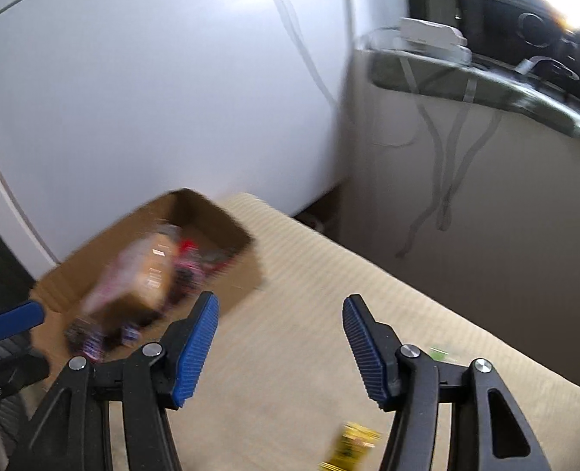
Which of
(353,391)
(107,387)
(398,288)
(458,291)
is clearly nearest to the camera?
(107,387)

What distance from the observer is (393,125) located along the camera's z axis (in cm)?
47.9

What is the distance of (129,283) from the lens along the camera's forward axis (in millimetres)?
181

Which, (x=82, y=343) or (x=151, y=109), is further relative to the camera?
(x=151, y=109)

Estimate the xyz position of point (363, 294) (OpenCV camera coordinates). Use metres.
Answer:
(0.073, 0.059, 0.256)

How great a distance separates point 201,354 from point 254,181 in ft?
1.245

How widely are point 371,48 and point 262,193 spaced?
38.3 centimetres

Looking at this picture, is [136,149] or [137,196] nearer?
[136,149]

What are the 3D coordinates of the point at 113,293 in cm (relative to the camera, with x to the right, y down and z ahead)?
(-14.8, 5.0, 18.3)

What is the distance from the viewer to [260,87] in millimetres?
355

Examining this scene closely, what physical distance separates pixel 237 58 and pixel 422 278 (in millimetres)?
633

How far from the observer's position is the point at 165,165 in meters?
0.310

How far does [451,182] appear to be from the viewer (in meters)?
0.447

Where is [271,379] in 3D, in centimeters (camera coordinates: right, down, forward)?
(-1.4, 12.3, 20.2)

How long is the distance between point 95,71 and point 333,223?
675 millimetres

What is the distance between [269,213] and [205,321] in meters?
0.275

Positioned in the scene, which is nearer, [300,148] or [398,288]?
[398,288]

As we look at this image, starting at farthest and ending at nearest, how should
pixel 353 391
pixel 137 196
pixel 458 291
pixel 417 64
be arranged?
1. pixel 458 291
2. pixel 417 64
3. pixel 137 196
4. pixel 353 391

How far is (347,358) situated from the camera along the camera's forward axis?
21.0 cm

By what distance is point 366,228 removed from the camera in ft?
2.282

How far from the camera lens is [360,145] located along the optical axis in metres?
0.566

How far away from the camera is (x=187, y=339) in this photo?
0.079 metres

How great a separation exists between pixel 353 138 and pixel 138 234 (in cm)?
48.7
